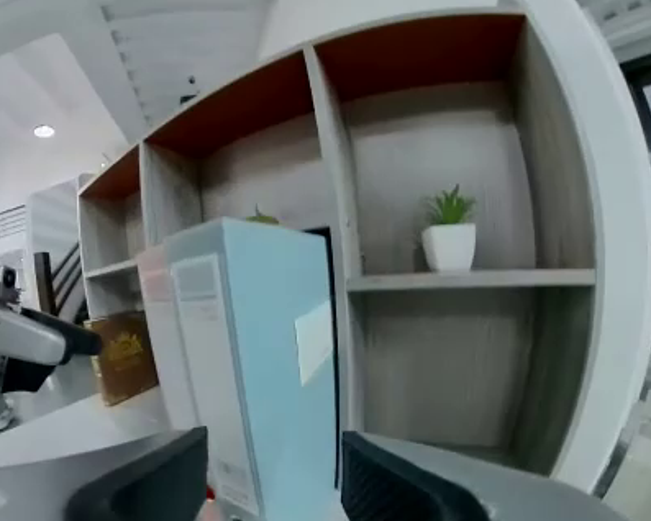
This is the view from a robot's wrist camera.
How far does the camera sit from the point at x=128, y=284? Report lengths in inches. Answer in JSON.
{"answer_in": 21.4}

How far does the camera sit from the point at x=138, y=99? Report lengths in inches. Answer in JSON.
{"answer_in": 71.3}

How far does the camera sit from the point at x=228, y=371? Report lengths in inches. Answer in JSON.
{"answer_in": 5.0}

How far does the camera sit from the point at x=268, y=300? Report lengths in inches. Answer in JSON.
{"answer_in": 6.2}

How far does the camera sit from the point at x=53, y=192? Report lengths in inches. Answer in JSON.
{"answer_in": 85.8}

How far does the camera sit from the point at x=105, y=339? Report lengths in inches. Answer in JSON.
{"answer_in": 16.5}

